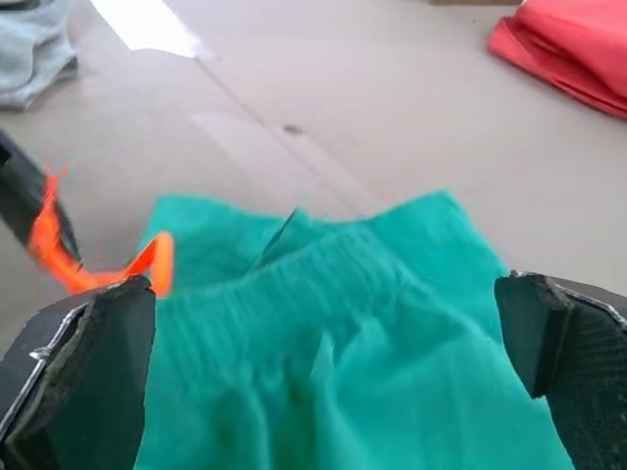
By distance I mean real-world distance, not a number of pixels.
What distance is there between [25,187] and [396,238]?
16.4 cm

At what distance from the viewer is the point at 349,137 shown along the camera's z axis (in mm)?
341

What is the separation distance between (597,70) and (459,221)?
260 mm

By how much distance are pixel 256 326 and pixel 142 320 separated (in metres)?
0.092

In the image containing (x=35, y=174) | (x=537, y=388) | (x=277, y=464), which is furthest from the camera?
(x=35, y=174)

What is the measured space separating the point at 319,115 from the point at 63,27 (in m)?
0.229

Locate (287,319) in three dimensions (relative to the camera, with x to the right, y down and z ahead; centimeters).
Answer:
(-1.0, 3.1, 18.3)

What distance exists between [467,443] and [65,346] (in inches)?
5.90

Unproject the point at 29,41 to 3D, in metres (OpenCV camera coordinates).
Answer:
(-0.219, -0.149, 0.372)

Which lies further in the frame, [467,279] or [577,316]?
[467,279]

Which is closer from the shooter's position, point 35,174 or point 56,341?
point 56,341

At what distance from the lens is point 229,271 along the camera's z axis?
0.749 ft

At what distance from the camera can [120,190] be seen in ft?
0.932

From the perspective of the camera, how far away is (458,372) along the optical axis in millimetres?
184

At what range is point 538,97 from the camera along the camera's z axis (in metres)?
0.403

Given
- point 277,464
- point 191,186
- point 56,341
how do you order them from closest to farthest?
1. point 56,341
2. point 277,464
3. point 191,186

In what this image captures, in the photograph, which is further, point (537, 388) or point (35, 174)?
point (35, 174)

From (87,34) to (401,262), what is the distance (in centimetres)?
34.9

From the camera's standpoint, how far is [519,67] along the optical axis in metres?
0.437

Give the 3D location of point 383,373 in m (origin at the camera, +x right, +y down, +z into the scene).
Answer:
(0.025, 0.050, 0.182)

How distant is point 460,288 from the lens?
0.225m

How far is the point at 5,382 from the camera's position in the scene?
59 mm

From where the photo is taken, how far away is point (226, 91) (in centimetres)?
36.9
